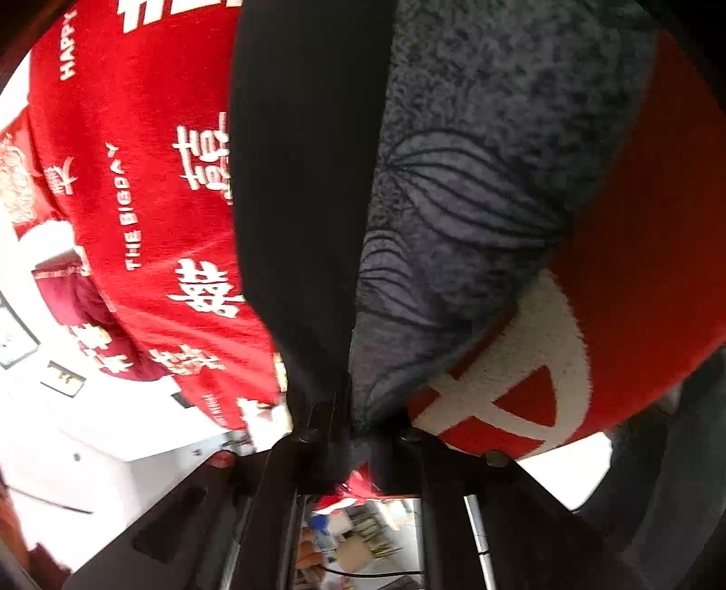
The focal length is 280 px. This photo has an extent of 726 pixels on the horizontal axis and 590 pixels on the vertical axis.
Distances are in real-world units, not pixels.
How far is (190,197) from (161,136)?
14.5cm

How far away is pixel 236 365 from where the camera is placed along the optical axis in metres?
0.890

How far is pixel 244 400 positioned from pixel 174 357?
1.483 feet

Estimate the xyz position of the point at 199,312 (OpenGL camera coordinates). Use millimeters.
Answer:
(-419, -12, -664)

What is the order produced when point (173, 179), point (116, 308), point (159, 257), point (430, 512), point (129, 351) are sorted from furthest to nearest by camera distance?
point (129, 351), point (116, 308), point (159, 257), point (173, 179), point (430, 512)

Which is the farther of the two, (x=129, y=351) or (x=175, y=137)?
(x=129, y=351)

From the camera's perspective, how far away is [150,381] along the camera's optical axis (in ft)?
3.044

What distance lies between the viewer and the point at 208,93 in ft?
0.903

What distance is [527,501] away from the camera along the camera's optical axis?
4.8 centimetres

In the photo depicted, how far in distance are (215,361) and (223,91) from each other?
2.747 feet

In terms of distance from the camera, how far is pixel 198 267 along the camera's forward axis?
1.788 ft

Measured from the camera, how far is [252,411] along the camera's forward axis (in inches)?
48.01

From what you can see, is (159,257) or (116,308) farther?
(116,308)

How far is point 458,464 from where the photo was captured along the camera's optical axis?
6.5 cm

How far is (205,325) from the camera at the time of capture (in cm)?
70.8

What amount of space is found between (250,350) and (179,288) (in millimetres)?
309

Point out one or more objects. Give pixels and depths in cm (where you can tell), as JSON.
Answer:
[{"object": "pants", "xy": [308, 182]}, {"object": "blanket", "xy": [149, 218], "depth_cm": 45.1}]

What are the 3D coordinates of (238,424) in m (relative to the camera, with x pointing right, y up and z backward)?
(-0.701, -0.692, -1.461)
